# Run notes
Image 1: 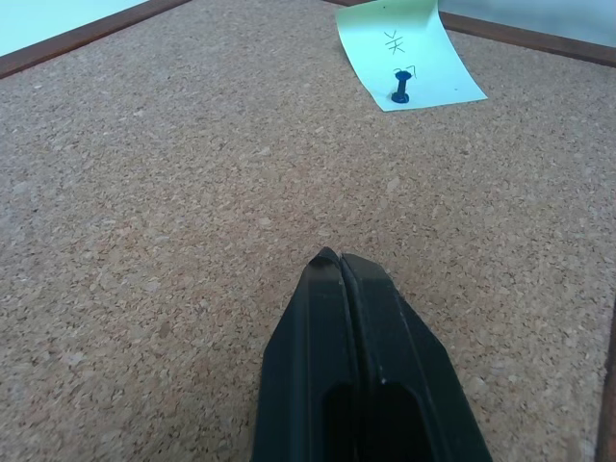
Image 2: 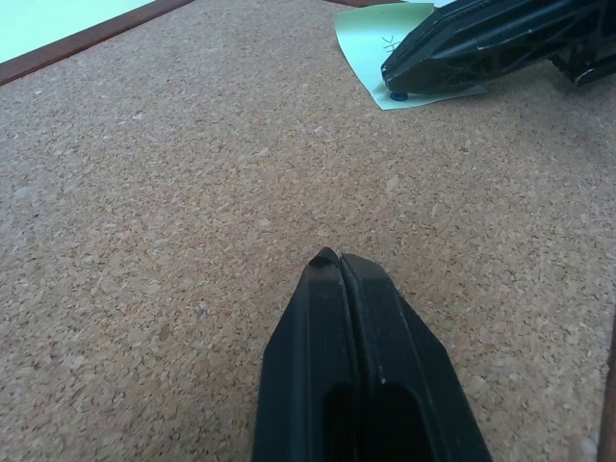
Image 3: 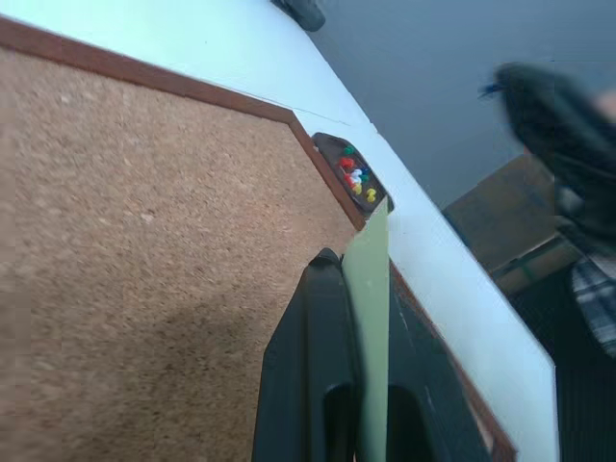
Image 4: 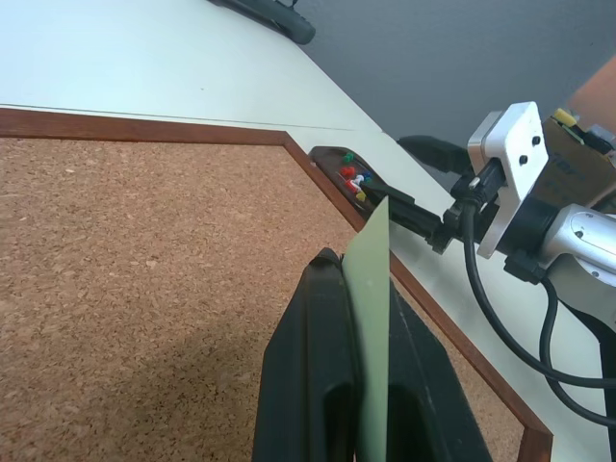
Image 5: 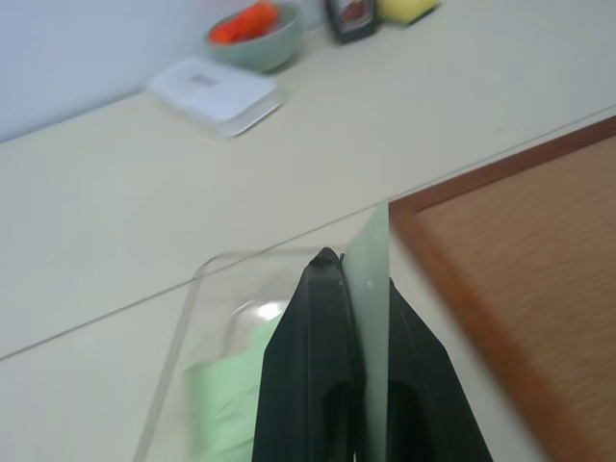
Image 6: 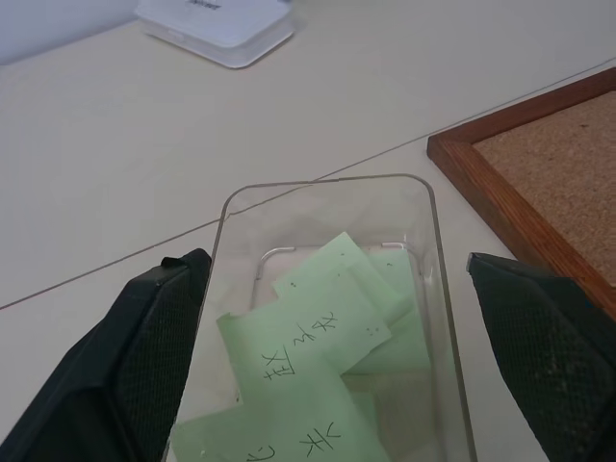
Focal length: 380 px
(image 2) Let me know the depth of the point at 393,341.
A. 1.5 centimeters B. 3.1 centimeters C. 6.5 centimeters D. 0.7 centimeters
C
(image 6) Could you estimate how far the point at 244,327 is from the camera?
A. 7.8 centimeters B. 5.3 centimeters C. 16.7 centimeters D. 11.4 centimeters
C
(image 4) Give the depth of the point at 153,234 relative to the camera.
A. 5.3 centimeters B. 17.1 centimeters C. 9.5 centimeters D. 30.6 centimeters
B
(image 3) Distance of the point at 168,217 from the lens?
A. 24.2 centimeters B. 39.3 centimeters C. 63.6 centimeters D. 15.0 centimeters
D
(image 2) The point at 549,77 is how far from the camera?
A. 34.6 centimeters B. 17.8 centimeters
B
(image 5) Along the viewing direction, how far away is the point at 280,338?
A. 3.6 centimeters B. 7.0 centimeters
B
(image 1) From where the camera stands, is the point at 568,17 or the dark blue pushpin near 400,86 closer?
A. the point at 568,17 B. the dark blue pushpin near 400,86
B
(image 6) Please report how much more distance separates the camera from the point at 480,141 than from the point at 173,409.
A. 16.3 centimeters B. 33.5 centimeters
A
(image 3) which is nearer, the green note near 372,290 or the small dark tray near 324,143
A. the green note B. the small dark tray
A
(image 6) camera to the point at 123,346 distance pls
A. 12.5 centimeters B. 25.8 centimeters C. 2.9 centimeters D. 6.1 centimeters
D
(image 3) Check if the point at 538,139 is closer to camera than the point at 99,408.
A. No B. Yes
A
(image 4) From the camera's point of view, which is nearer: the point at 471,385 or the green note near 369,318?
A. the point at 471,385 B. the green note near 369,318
B
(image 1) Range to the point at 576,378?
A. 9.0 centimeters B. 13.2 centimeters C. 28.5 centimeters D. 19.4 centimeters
A
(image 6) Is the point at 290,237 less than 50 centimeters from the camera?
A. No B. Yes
B
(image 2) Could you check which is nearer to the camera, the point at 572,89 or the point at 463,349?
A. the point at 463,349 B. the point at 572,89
A
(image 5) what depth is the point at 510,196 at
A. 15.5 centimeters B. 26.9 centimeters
B
